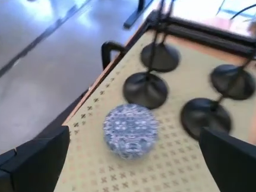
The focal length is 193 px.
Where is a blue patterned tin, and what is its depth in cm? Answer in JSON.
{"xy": [130, 130], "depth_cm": 21.6}
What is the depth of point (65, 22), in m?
2.11
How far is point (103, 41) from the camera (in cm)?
190.9
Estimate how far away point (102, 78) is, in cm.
48.3
